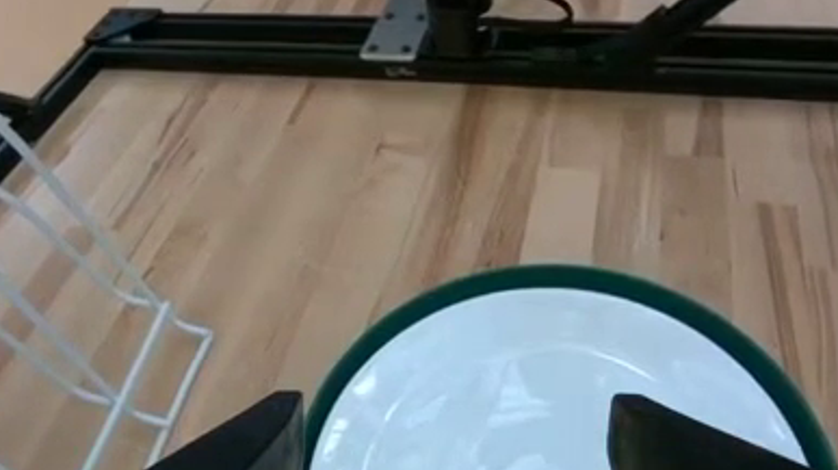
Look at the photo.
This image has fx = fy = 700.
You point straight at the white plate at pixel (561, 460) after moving 7.6 cm to the right and 14.2 cm down.
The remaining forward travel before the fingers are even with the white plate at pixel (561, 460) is 21.4 cm.
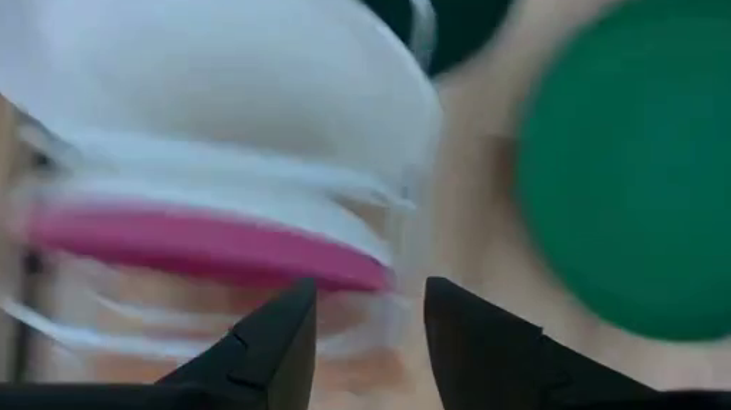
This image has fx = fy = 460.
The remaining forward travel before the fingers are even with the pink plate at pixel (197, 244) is 5.9 cm.
